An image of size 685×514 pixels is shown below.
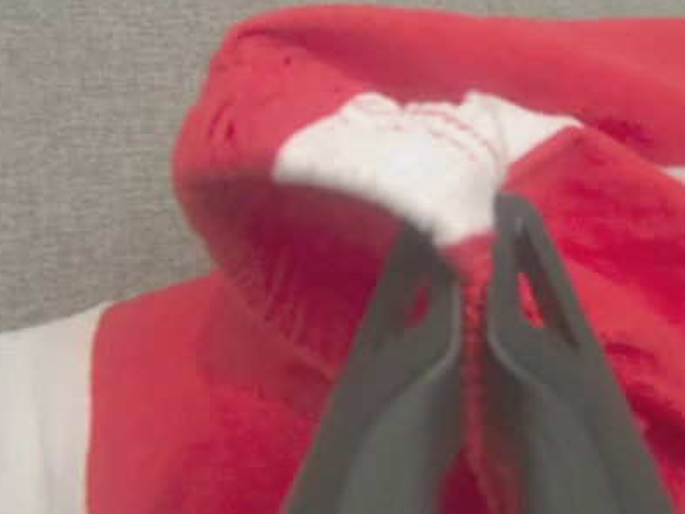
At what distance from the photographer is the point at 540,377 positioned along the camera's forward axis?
0.08m

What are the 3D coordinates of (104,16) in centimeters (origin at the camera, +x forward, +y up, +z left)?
(21.4, 5.9, 5.7)

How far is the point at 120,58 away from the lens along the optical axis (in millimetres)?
208

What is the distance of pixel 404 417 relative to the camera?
0.07 meters

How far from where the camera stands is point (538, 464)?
0.07 meters

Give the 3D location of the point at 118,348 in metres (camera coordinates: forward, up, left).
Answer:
(0.162, -0.016, 0.039)

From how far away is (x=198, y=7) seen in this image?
0.725ft

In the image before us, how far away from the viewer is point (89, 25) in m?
0.21

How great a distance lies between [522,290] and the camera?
8.7cm

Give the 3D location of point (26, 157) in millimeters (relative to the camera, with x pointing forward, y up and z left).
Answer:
(191, 22, 65)

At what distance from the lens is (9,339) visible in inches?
6.59

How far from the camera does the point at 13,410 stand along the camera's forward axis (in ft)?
0.53
